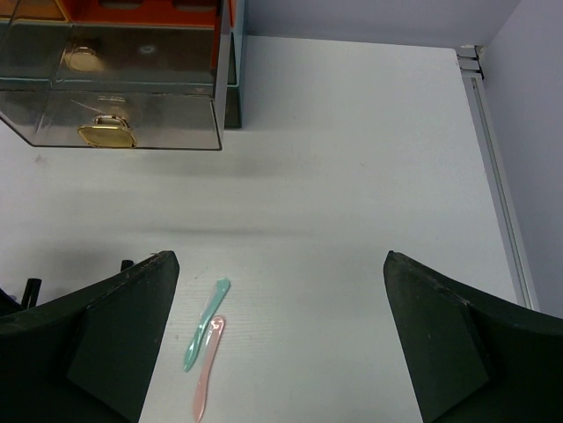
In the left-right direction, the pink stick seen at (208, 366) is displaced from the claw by 7.5 centimeters left.
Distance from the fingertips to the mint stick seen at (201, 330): 27.3 centimeters.
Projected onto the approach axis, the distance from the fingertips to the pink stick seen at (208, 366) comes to 3.4 centimeters.
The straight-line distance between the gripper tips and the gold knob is 17.3 centimeters.
